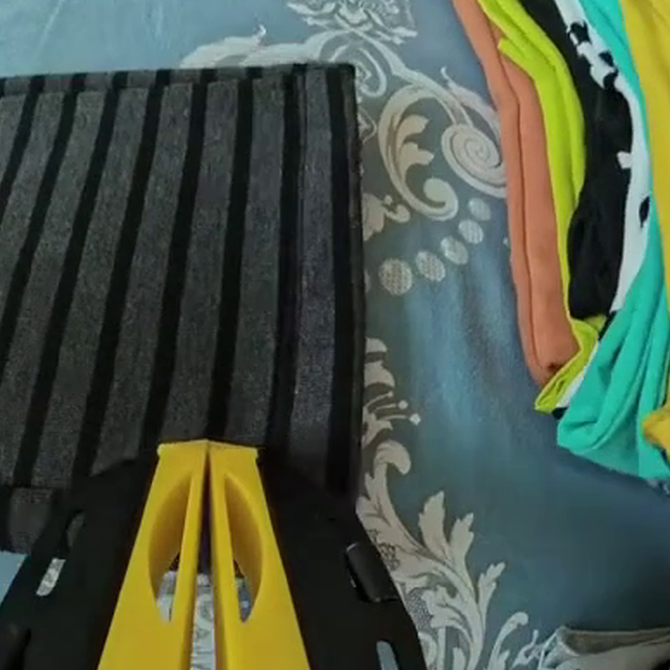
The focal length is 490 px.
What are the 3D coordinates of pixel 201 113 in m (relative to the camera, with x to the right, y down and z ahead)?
(-0.067, -0.128, 0.260)

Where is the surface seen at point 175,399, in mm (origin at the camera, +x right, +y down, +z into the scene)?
(-67, 26, 197)

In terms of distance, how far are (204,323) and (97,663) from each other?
6.71 inches

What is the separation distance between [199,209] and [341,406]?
11.9 centimetres

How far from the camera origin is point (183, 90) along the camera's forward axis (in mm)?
264

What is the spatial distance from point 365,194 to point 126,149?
0.429ft

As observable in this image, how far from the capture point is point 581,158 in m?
0.245

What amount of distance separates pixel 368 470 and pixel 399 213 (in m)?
0.142

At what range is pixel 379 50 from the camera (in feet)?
1.103

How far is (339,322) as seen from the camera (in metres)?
0.221

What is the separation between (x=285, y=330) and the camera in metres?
0.217

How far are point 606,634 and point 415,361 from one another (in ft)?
0.573

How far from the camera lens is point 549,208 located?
25.0 centimetres

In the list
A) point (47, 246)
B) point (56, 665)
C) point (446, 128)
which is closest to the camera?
point (56, 665)

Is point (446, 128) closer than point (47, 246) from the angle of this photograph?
No

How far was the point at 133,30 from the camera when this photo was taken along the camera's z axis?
12.07 inches

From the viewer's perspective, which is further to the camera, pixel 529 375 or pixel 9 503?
pixel 529 375

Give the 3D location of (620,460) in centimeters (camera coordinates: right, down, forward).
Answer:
(11.4, 4.0, 17.6)

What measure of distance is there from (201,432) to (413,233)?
0.158m

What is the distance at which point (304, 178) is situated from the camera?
25.1 cm

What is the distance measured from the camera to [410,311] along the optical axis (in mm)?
252

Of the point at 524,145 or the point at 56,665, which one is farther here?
the point at 524,145

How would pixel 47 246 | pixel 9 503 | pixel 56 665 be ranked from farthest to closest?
pixel 47 246
pixel 9 503
pixel 56 665
